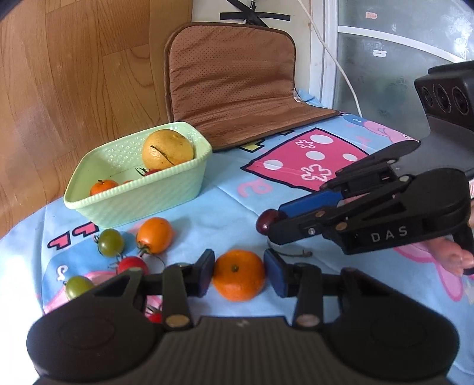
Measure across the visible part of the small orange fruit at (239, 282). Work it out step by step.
Physical size ≈ 3.5 cm
Opposite edges: (239, 249), (239, 301)
Apparent size = 301 - 249 = 52 px
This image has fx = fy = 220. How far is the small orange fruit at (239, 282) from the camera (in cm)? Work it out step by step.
Depth = focal length · physical size / apparent size = 220 · 3.5 / 52 = 14.8 cm
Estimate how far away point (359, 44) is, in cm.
43.8
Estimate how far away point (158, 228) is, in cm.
17.7
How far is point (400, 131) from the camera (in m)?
0.500
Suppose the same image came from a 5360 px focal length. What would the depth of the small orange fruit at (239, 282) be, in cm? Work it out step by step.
Depth = focal length · physical size / apparent size = 5360 · 3.5 / 52 = 360.8 cm
